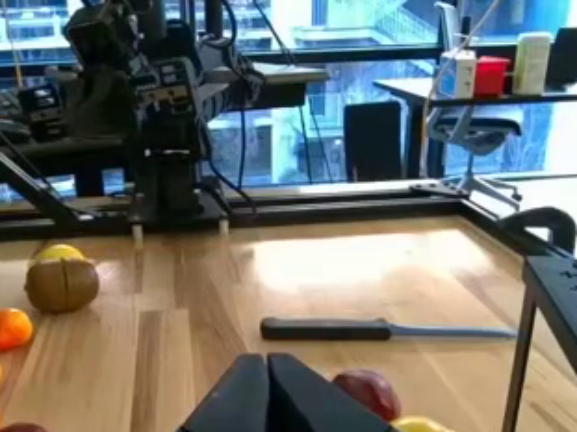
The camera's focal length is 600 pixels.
1. How wide does the hand have to open to take the green-brown fruit @ (62,288)?
6.6 centimetres
2. Let me know the depth of the green-brown fruit @ (62,288).
54.1 centimetres
